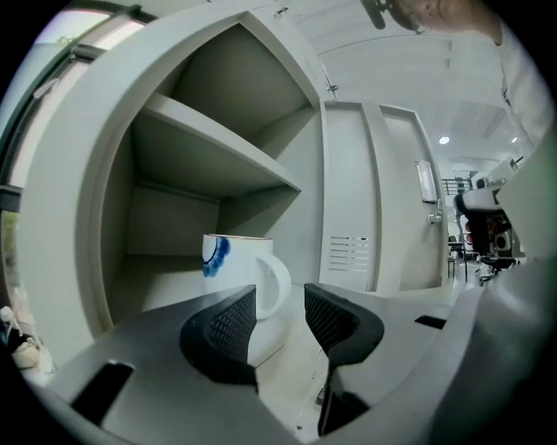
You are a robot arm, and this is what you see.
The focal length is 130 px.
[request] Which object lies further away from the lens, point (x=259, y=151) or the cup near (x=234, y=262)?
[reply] Probably point (x=259, y=151).
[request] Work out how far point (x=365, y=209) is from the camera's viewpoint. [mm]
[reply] I'd say 205 millimeters.
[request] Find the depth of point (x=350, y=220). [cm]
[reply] About 21.2 centimeters.
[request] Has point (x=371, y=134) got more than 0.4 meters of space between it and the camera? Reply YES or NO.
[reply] NO.
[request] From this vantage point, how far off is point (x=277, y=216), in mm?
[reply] 294 millimeters or so.
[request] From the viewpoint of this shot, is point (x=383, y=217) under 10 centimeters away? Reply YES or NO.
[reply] NO.
